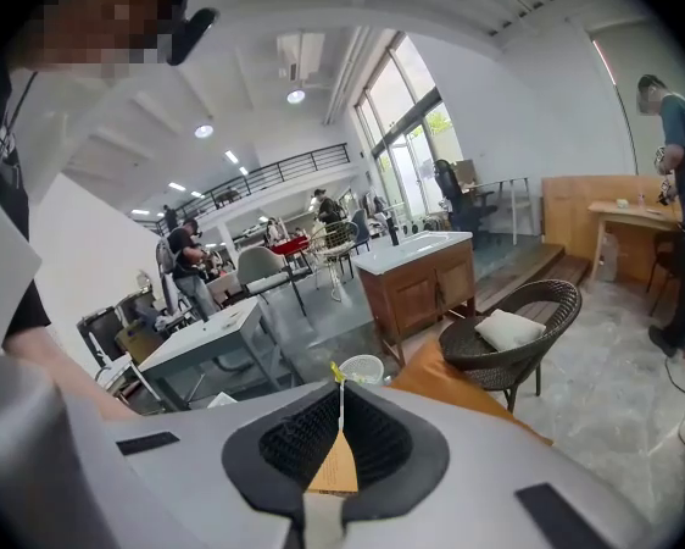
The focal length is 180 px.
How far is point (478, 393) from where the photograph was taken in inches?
15.37

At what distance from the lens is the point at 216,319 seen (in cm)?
94.3

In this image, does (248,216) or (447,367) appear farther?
(248,216)

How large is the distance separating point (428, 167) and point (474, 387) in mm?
4693

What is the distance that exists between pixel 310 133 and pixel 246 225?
3822mm

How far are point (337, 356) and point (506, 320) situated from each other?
3.607 ft

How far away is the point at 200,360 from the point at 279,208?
6.250 metres

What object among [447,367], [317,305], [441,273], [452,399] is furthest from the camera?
[317,305]

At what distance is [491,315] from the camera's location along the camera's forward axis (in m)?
0.693

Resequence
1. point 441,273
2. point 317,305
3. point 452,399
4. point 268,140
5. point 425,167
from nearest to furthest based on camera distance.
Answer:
point 452,399, point 441,273, point 317,305, point 425,167, point 268,140

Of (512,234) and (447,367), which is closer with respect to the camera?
(447,367)

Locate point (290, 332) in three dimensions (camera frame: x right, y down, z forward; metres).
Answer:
(-0.466, 0.515, 1.567)

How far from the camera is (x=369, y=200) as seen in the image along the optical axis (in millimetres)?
5707

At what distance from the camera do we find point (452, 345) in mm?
706

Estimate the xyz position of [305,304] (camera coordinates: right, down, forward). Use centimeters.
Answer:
(-43.4, 34.5, 210.3)

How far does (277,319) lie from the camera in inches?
76.93

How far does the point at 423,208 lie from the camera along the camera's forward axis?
14.992ft

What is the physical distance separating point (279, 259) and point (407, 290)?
120.9cm

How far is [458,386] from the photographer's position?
42.9 centimetres

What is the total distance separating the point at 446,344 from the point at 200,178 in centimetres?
756.4

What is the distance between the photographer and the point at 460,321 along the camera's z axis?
0.823m

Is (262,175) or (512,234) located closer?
(512,234)

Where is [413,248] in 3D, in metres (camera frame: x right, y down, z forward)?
(0.401, -0.152, 1.004)
